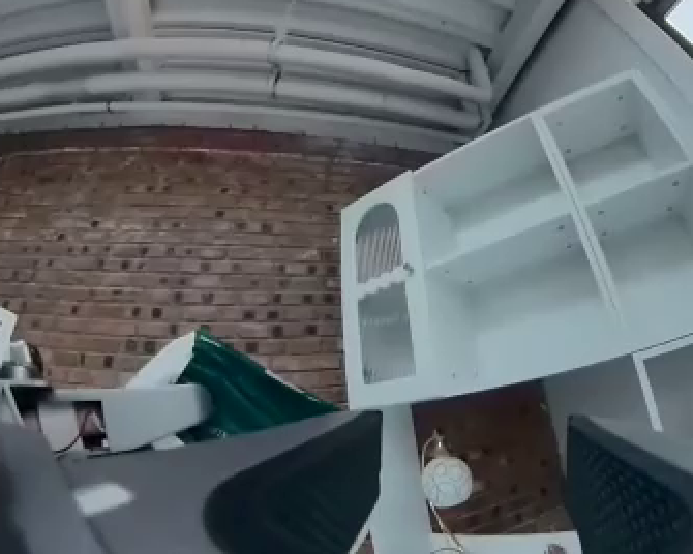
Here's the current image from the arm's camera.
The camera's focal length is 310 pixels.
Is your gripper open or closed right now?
Your gripper is open, with a wide gap between its two dark fingers.
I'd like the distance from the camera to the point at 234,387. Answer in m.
0.20 metres.
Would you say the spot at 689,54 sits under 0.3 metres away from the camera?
Nope.
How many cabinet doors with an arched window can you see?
Just one
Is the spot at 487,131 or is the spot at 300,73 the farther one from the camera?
The spot at 487,131.
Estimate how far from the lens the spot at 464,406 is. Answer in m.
1.05 metres.
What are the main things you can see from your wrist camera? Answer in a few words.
White cabinet, brick wall, ceiling pipes, round patterned lamp, shiny green material
